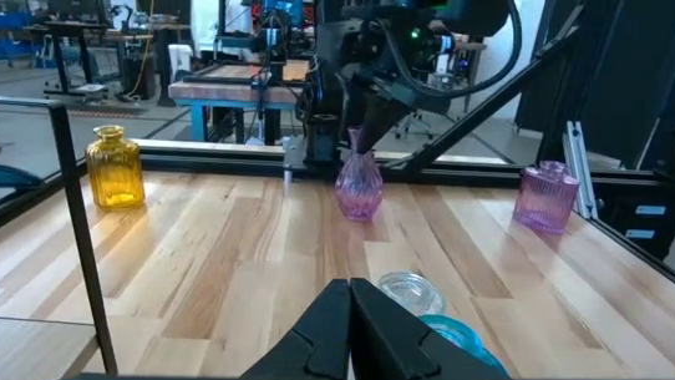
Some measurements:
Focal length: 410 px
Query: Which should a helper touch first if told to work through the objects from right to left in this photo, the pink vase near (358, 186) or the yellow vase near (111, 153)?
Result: The pink vase
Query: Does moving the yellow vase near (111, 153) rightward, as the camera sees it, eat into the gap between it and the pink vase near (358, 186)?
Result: Yes
